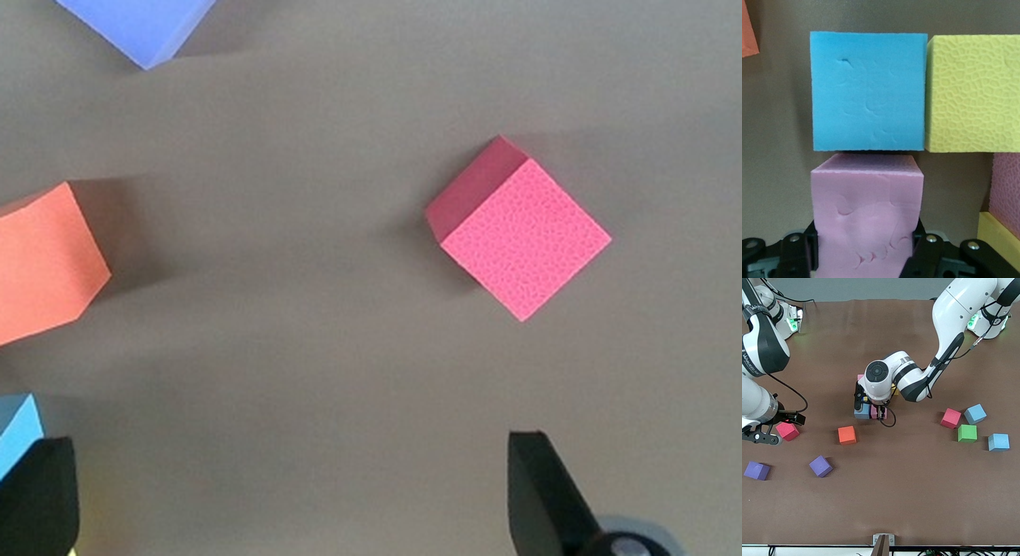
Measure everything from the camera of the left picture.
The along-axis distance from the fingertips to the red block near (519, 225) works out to 0.190 m.
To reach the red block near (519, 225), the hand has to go right.
